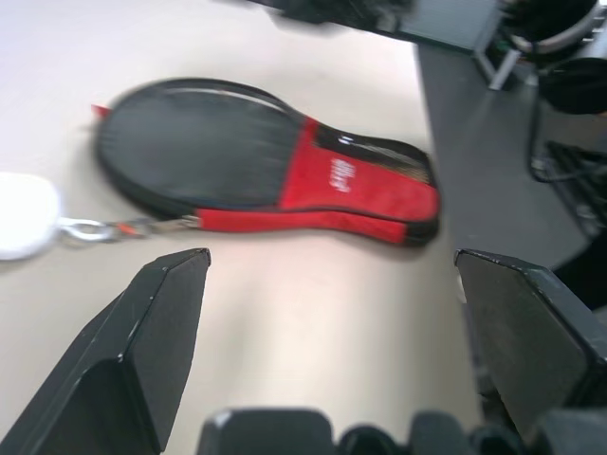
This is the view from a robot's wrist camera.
As the crow flies, the surface at (542, 18) to the surface at (171, 333) is 340 millimetres.
As the crow flies, the surface at (363, 269) to the surface at (122, 112) is 232 millimetres.
As the crow flies, the surface at (308, 215) to the surface at (289, 389) is 120 millimetres.
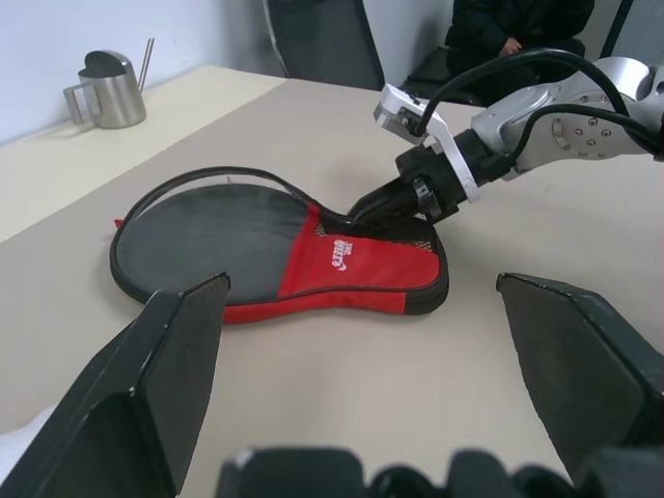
As the crow flies, the surface at (639, 125) to the surface at (411, 407) is 228 millimetres.
As the crow flies, the surface at (178, 145) to the surface at (95, 200) is 157 millimetres.
As the crow flies, the surface at (382, 202) to the surface at (126, 289) is 220 millimetres.
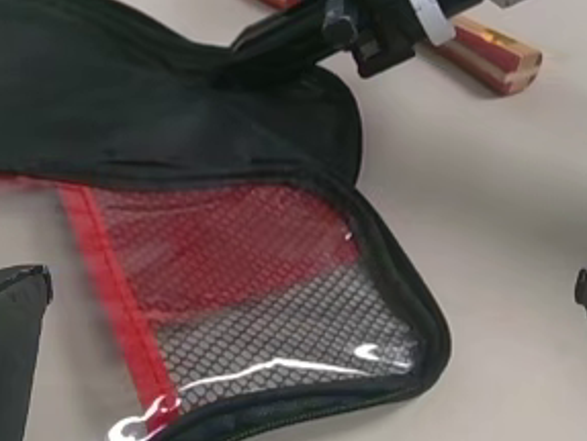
As the crow flies, the surface at (522, 401) to the surface at (363, 297) is 69 millimetres.
As the crow flies, the surface at (215, 252) to the surface at (502, 417) is 122 millimetres.
As the crow flies, the surface at (105, 3) to the surface at (405, 150) is 188 millimetres.
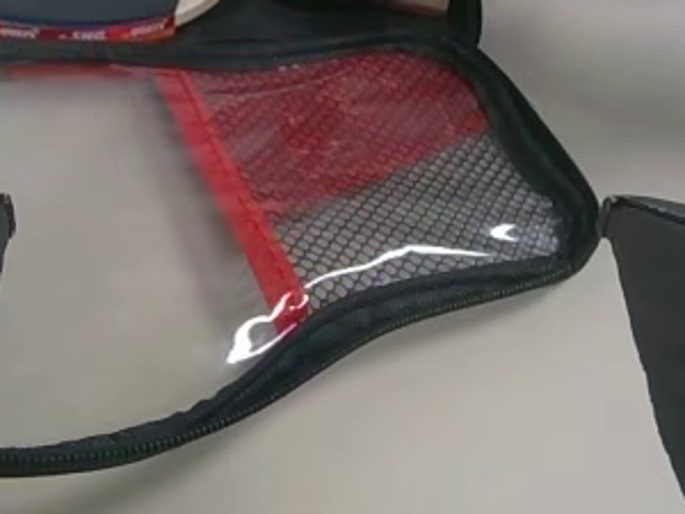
As the crow flies, the surface at (439, 142) to the surface at (266, 247) is 80 millimetres.
As the crow flies, the surface at (229, 261) to the surface at (364, 403) is 62 millimetres.
As the crow flies, the surface at (97, 416) to the surface at (565, 202) is 165 millimetres.
